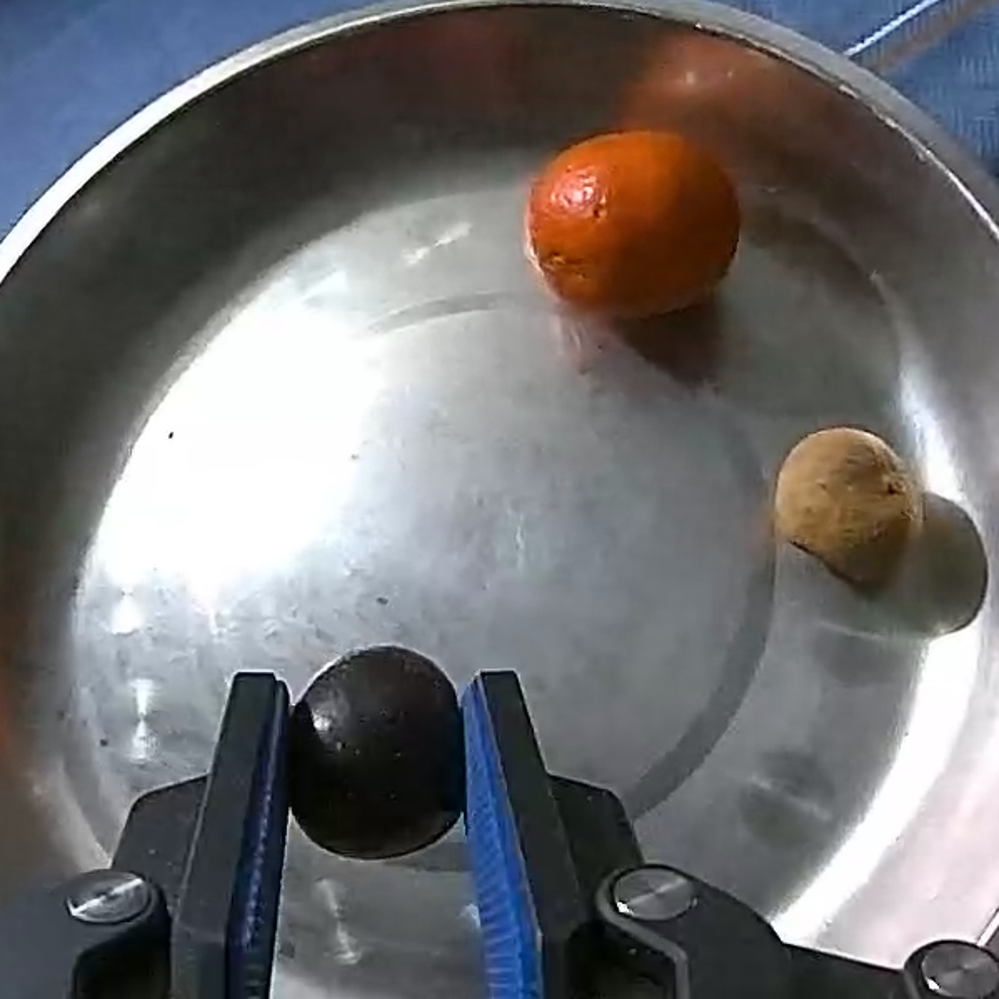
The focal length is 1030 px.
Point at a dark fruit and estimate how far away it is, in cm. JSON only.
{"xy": [371, 758], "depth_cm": 11.3}
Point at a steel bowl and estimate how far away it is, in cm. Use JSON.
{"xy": [269, 397], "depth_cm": 21.6}
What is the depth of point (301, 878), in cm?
17.4
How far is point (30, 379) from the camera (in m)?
0.21
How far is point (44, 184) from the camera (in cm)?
26.3
